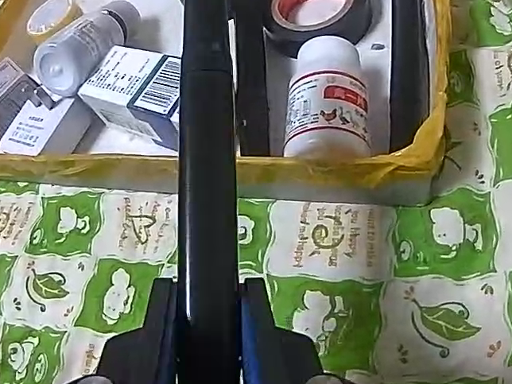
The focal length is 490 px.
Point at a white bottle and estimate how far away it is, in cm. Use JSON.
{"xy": [327, 107], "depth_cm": 18.6}
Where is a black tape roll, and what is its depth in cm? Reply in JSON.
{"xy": [319, 4], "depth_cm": 26.7}
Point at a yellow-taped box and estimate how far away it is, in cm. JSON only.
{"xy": [132, 168], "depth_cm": 21.5}
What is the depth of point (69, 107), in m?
0.266
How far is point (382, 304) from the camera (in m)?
0.168
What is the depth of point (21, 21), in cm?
34.6
